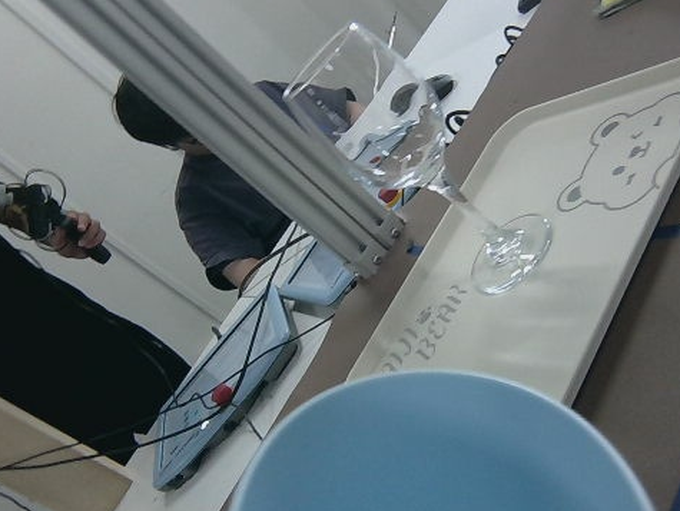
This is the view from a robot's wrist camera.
[request] Can you tell how far the point at x=204, y=251 is from the camera?
[reply] 156.2 cm
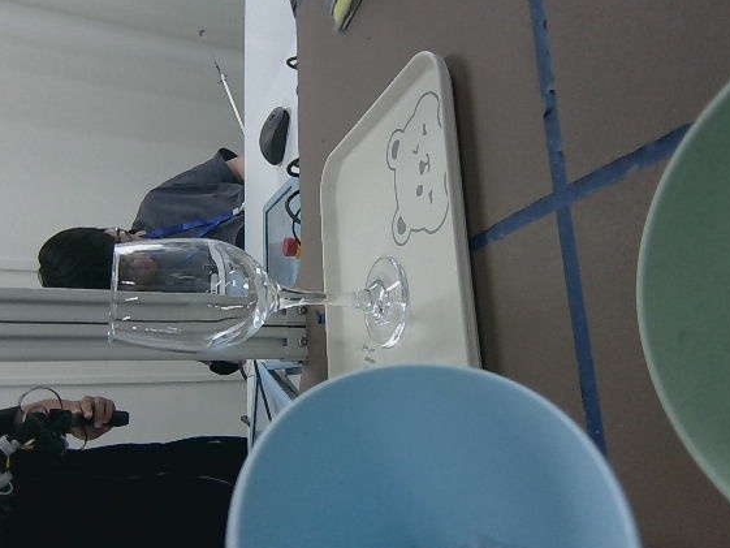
[request] Can you tell how far the point at x=707, y=292 is from the camera?
[reply] 18.7 cm
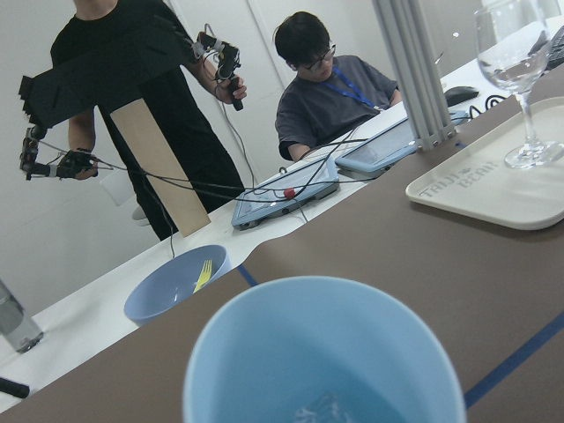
[request] Can you tell how far the point at x=272, y=388 is from the camera?
[reply] 18.8 cm
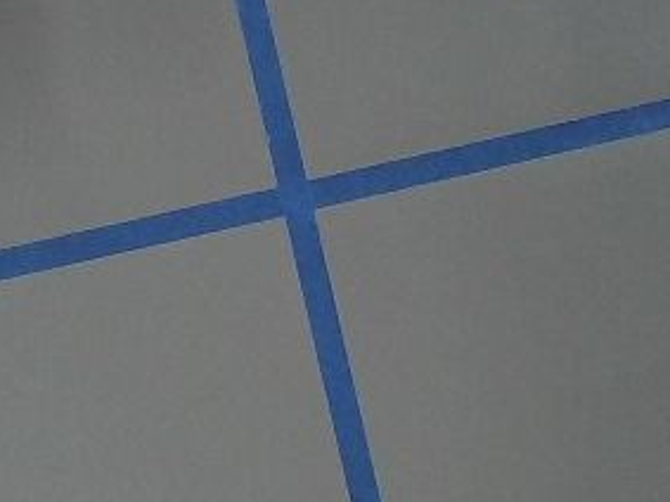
[request] Can you tell how far the point at x=432, y=261 is from the camera?
[reply] 37.0 cm
